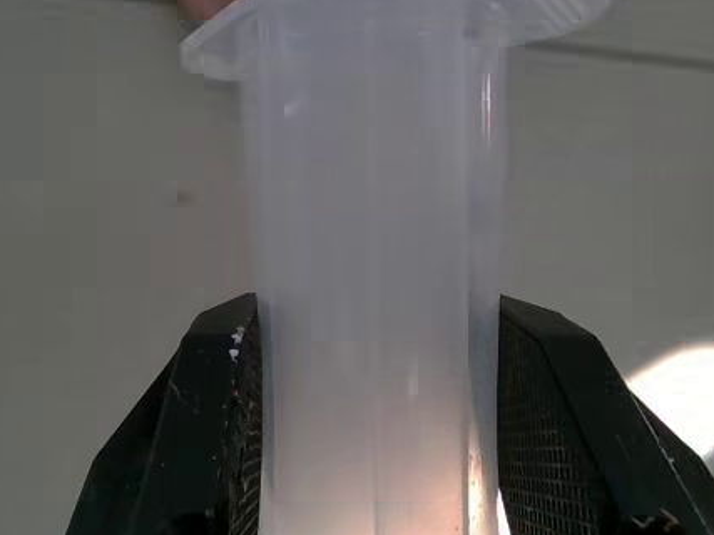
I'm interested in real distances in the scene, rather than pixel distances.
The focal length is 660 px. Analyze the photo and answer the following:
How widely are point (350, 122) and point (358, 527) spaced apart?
55 mm

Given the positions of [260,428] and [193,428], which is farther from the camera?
[260,428]

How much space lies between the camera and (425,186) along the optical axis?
8.6 centimetres

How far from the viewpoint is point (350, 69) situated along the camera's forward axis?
8.4cm

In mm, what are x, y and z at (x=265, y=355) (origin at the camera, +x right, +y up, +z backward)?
(-13, -13, -95)

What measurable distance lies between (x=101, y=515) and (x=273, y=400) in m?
0.036

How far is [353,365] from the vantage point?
8.8 cm

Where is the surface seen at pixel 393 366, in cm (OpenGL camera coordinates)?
(0.5, -1.3, -8.7)

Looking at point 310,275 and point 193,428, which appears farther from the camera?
point 310,275

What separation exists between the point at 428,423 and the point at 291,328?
22 millimetres

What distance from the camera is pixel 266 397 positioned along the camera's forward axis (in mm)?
96

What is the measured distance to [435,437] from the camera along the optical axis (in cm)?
8.9

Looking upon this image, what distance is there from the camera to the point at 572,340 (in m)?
0.083

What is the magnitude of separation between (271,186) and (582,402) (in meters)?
0.048

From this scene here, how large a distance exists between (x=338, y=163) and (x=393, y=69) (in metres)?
0.014

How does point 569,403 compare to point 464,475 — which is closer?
point 569,403

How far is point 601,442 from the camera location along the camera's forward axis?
0.066 meters

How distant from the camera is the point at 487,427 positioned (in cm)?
9.5

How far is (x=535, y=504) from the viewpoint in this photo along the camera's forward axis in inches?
3.22

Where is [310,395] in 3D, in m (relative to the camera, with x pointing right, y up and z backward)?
(-0.007, -0.018, -0.091)
